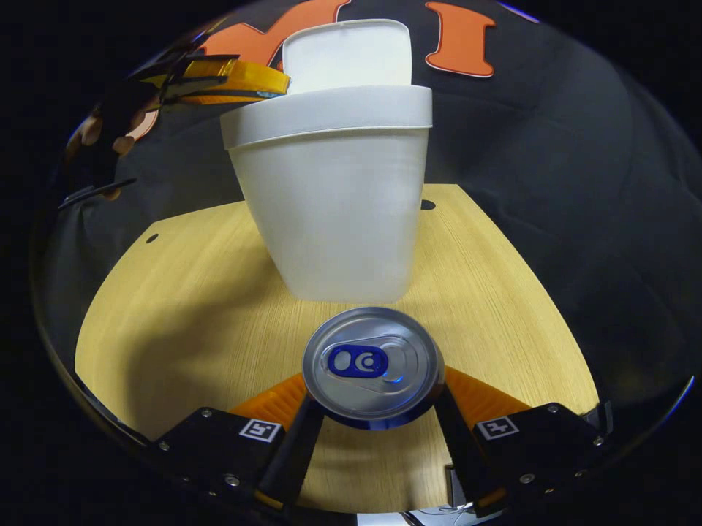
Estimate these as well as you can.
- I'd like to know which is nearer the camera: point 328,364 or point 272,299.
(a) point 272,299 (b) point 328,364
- (b)
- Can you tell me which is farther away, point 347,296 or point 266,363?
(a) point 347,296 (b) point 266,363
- (a)
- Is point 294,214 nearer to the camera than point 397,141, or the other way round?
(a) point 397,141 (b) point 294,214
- (a)
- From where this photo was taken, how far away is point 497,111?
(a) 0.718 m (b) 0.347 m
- (b)
